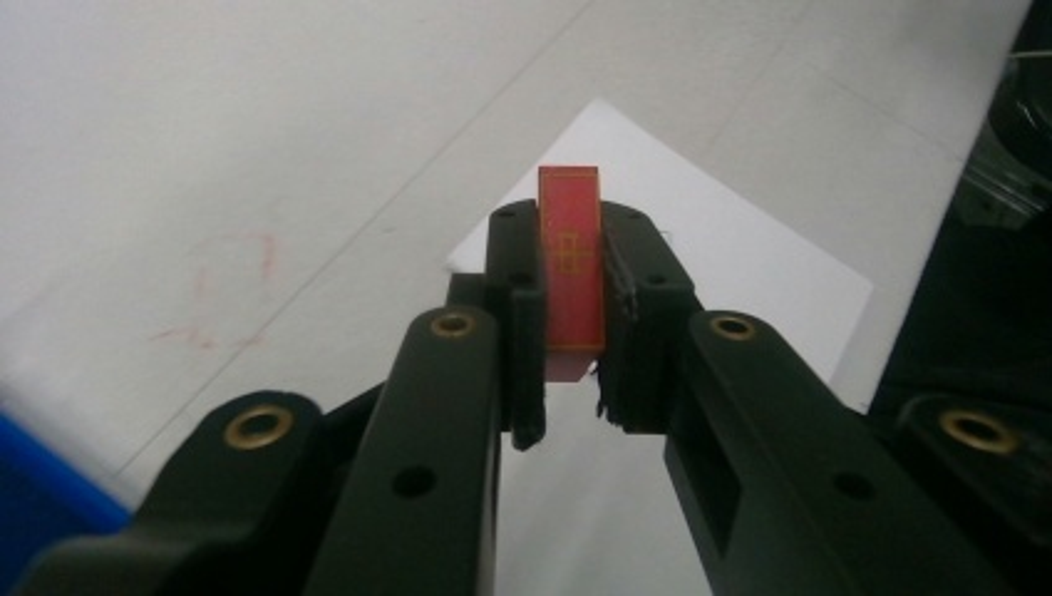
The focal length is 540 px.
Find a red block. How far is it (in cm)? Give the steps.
Pixel: (566, 192)
Endpoints: (567, 166), (577, 379)
Size in the image = sqrt((577 - 567)**2 + (379 - 166)**2) = 213 px
True size ~ 4.3 cm
Depth = focal length * true size / size in the image = 540 * 4.3 / 213 = 10.9 cm
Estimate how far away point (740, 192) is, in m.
0.24
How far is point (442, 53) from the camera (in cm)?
25.1
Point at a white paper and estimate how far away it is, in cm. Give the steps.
Pixel: (760, 271)
Endpoints: (558, 138), (850, 336)
Size in the image = sqrt((850 - 558)**2 + (336 - 138)**2) = 353 px
True size ~ 14.8 cm
Depth = focal length * true size / size in the image = 540 * 14.8 / 353 = 22.6 cm
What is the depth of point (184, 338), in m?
0.19
